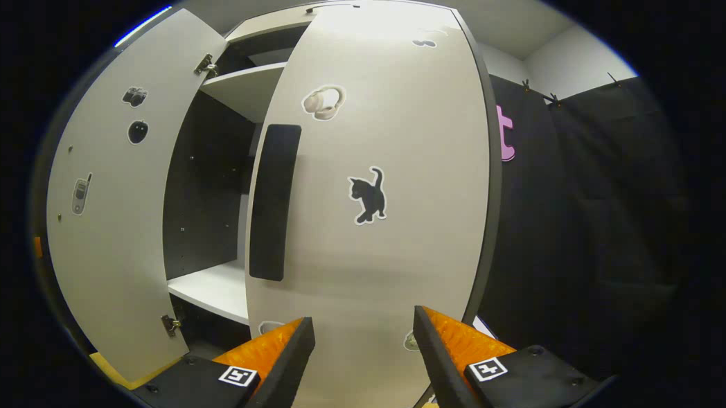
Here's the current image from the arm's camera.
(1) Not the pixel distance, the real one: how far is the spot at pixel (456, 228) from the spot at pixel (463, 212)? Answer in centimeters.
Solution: 1.9 cm
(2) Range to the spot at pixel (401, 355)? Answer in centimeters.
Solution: 18.7 cm
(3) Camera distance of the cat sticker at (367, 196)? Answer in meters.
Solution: 0.191 m
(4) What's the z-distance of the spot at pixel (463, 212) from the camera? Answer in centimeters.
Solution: 19.8 cm
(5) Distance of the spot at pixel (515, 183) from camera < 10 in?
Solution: Nope
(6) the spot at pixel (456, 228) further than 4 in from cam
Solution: Yep
